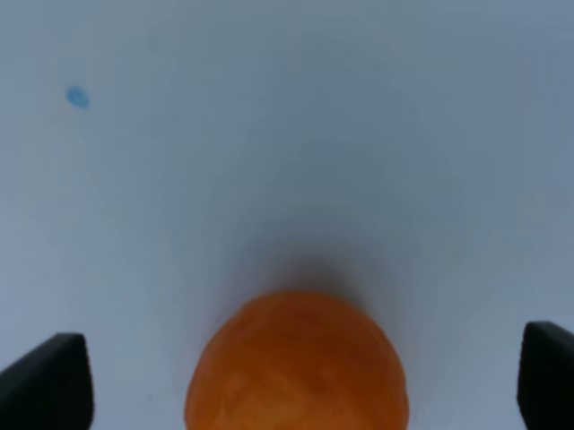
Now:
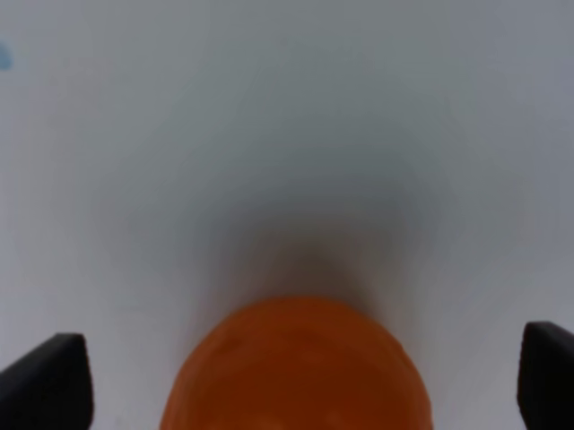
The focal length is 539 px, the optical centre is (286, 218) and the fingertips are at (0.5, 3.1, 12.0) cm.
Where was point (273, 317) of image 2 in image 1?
[280, 304]
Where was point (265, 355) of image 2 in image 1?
[272, 329]
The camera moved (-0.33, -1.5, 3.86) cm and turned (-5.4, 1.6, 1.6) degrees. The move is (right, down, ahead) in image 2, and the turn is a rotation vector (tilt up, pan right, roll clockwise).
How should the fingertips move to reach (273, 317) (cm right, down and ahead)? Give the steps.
Match in image 1: (280, 304)
Lens distortion: small
Without the rotation = (280, 304) rotated by (5.4, -1.6, -1.6) degrees = (267, 253)
Disparity in y = 253 - 317 = -64 px
Pixels from centre = 253 - 218 = 35 px
Depth = (focal length × move down - pixels from centre × move ahead) / disparity = (539 × (-1.5) - 35 × 3.86) / (-64) = (-808.5 - 135.1) / (-64) = -943.6 / (-64) = 14.7 cm
Right of the camera = (x - centre x) × depth / focal length = (273 - 286) × 14.7 / 539 = -0.4 cm
Down from the camera = (y - centre y) × depth / focal length = (317 - 218) × 14.7 / 539 = 2.7 cm
Offset = (right, down, depth) - fingertips = (-0.4, 2.7, 14.7) - (0.5, 3.1, 12.0) = (-0.9, -0.4, 2.7) cm
Between the fingers? no
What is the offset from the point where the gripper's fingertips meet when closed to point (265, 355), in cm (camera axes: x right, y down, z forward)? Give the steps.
Match in image 1: (272, 329)
Lens distortion: small
Without the rotation = (272, 329) rotated by (5.4, -1.6, -1.6) degrees = (260, 278)
Disparity in y = 278 - 355 = -77 px
Pixels from centre = 278 - 218 = 60 px
Depth = (focal length × move down - pixels from centre × move ahead) / disparity = (539 × (-1.5) - 60 × 3.86) / (-77) = (-808.5 - 231.6) / (-77) = -1040.1 / (-77) = 13.5 cm
Right of the camera = (x - centre x) × depth / focal length = (265 - 286) × 13.5 / 539 = -0.5 cm
Down from the camera = (y - centre y) × depth / focal length = (355 - 218) × 13.5 / 539 = 3.4 cm
Offset = (right, down, depth) - fingertips = (-0.5, 3.4, 13.5) - (0.5, 3.1, 12.0) = (-1.0, 0.3, 1.5) cm
Between the fingers? maybe
